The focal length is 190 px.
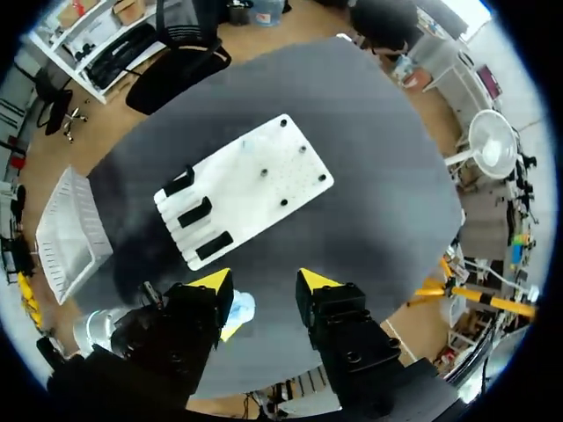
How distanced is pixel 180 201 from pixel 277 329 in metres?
0.30

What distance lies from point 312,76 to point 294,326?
1.747ft

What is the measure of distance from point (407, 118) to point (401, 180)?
19.2 centimetres

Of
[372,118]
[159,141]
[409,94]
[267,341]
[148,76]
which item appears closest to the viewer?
[267,341]

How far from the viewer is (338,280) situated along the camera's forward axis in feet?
1.01

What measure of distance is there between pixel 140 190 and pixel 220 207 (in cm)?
18.1

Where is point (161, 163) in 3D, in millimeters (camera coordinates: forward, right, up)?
(314, -215, 81)

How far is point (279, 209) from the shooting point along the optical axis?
1.017 ft

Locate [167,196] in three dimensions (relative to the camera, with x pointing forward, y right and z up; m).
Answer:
(0.281, -0.176, 0.015)

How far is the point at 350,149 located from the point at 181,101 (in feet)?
1.22

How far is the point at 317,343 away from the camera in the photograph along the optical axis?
0.07 m

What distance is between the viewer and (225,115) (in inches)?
12.89

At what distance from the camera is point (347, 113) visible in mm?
340

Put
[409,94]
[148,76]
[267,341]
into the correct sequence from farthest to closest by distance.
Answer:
[409,94]
[148,76]
[267,341]

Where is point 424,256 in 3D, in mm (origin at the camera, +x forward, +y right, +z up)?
(322, 367, -123)

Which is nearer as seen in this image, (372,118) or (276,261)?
(276,261)

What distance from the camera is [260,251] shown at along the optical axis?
1.010 feet

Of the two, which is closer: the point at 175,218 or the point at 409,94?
the point at 175,218

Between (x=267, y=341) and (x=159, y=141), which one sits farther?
(x=159, y=141)

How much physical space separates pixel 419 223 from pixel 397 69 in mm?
1960

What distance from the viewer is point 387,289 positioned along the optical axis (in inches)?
12.27

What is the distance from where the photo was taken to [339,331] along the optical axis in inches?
2.49

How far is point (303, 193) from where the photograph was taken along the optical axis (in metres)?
0.31
